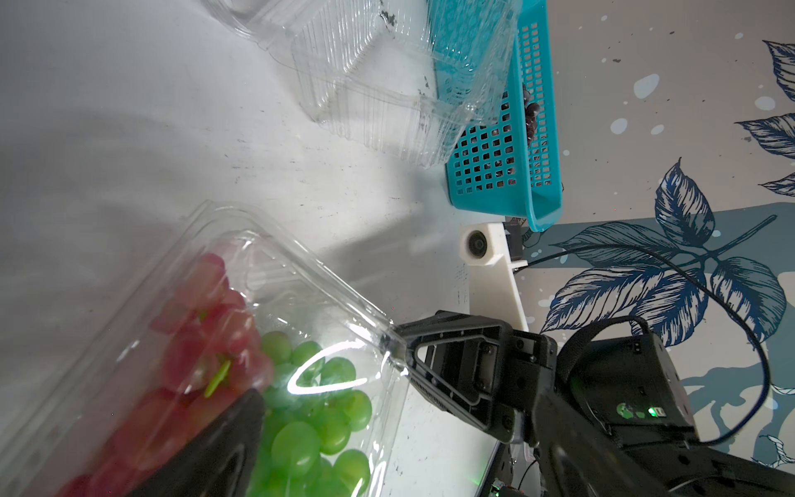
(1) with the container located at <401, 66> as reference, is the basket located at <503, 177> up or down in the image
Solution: down
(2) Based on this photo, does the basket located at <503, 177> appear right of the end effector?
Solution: yes
